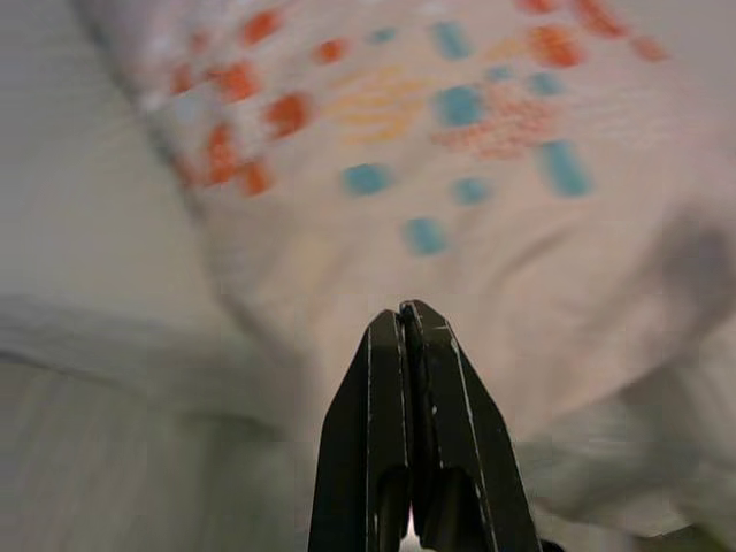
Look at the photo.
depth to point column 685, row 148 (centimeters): 30
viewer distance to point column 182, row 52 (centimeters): 34
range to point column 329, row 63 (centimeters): 30
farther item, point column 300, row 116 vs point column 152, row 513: point column 152, row 513
